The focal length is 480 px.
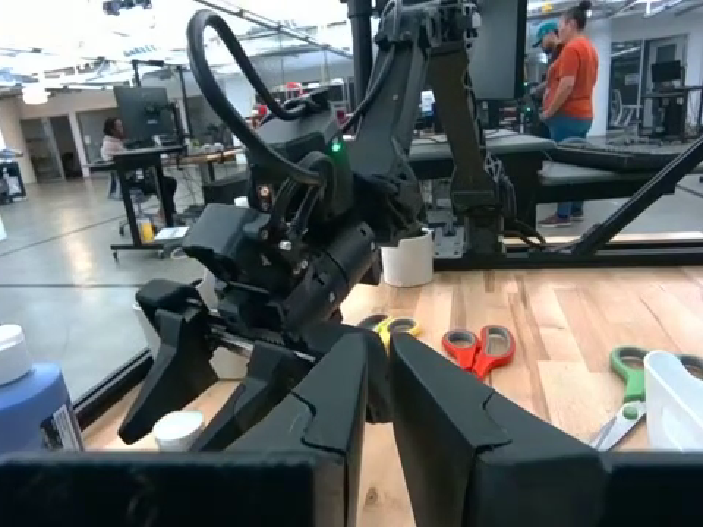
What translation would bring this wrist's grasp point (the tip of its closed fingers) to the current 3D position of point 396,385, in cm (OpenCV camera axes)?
(0.3, 0.5, -1.2)

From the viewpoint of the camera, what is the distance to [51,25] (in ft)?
14.790

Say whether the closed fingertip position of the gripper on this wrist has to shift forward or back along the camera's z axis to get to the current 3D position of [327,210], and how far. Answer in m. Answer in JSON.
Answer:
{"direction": "forward", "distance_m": 0.194}

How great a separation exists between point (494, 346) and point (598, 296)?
0.667 feet

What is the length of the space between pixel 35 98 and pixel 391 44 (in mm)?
5730

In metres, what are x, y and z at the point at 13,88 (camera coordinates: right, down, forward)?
(-3.521, -1.825, 4.793)

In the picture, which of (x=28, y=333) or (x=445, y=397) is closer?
(x=445, y=397)

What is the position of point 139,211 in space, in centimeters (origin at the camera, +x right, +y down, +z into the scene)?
(-187.5, -45.9, 412.9)

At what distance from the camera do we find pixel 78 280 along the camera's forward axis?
3596mm

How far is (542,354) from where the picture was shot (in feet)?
1.583

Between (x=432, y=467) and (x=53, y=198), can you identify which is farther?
(x=53, y=198)

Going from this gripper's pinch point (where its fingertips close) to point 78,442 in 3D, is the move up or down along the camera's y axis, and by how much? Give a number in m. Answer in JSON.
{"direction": "down", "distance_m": 0.078}

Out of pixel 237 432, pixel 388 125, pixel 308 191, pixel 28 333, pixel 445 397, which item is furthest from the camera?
pixel 28 333

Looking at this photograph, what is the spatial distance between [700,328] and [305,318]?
0.457m

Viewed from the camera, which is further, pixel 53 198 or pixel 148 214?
pixel 53 198

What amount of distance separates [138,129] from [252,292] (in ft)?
12.958

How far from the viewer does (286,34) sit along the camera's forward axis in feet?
15.575

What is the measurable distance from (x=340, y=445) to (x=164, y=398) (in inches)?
9.79

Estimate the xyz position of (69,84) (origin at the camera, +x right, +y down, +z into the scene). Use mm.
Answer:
(-2952, -1878, 4840)

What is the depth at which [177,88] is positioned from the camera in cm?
497.8

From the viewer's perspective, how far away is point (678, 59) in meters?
4.547

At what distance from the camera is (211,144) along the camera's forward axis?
490.1cm

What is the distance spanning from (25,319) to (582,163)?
10.633ft

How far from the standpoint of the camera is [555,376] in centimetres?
44.2

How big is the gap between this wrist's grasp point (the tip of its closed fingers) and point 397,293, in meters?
0.577

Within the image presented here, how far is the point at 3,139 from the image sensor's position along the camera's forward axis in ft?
16.005

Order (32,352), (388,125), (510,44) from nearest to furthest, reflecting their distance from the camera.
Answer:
1. (388,125)
2. (510,44)
3. (32,352)
